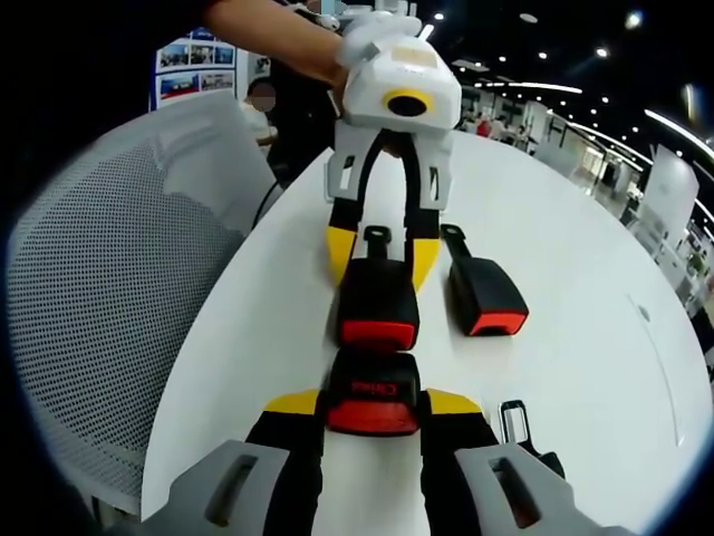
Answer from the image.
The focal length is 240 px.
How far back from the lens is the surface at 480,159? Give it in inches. 25.1 inches
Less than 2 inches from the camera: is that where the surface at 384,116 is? no
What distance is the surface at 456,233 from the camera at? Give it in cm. 25.5 centimetres
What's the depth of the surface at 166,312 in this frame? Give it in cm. 15.4 centimetres
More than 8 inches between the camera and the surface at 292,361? no
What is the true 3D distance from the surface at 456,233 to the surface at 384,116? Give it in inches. 6.5 inches
